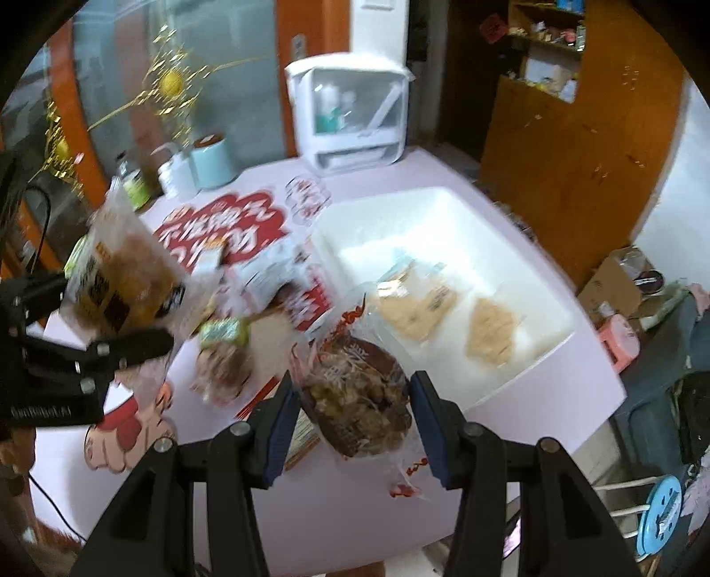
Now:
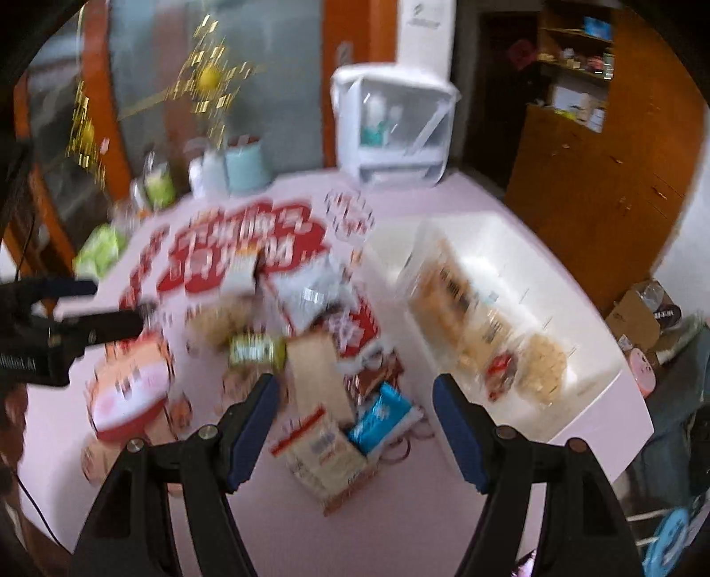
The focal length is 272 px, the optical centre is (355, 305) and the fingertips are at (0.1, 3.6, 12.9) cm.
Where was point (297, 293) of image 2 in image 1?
[255, 278]
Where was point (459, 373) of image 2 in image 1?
[405, 339]
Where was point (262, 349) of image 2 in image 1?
[228, 330]
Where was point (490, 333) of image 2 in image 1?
[436, 300]
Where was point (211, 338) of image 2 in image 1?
[185, 325]
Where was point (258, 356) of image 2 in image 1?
[224, 336]
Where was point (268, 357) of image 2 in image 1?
[233, 336]
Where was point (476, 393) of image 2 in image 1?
[422, 358]
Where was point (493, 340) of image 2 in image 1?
[439, 307]
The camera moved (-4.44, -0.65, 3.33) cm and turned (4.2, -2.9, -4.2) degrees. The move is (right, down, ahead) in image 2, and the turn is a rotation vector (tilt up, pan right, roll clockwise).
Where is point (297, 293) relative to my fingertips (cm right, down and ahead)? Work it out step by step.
Same point in image 1: (255, 278)
Lens distortion: too large to triangulate
Depth ≈ 31.6 cm
Right of the camera ≈ -6.9 cm
Down from the camera ≈ -1.4 cm
From the fingertips = (right, down, depth) - fingertips = (-6.9, -1.4, 31.6) - (0.1, 3.6, 12.9) = (-7.0, -5.0, 18.7) cm
Is that point where the fingertips would close? no
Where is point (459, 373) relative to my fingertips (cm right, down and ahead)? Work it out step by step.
Same point in image 1: (405, 339)
Lens distortion: too large to triangulate
Depth ≈ 28.0 cm
Right of the camera ≈ 11.5 cm
Down from the camera ≈ 7.5 cm
From the fingertips = (right, down, depth) - fingertips = (11.5, 7.5, 28.0) - (0.1, 3.6, 12.9) = (11.4, 3.9, 15.1) cm
Is that point where the fingertips would close? no
